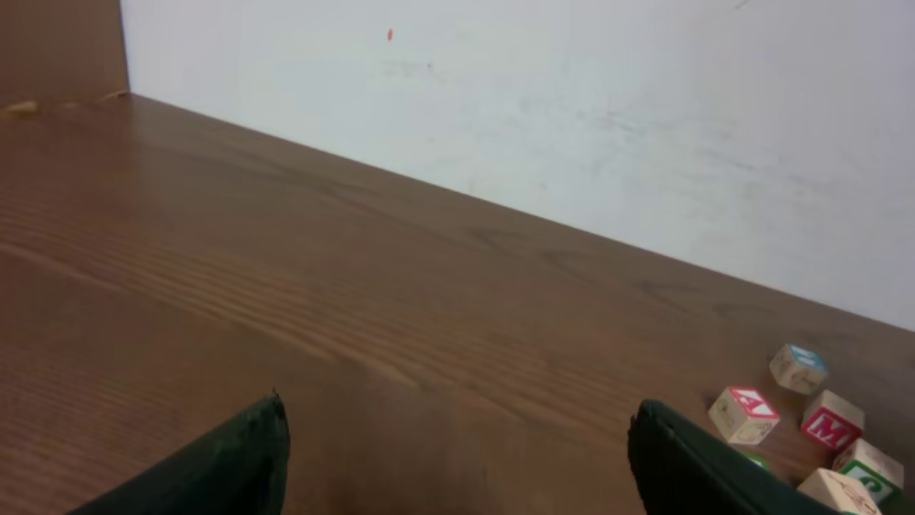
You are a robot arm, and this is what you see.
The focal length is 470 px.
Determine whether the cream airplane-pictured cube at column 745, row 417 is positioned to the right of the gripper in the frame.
yes
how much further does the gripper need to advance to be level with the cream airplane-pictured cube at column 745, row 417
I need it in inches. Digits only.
7.0
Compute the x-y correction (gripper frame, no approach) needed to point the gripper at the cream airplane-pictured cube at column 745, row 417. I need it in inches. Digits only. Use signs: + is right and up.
8.1, -7.0
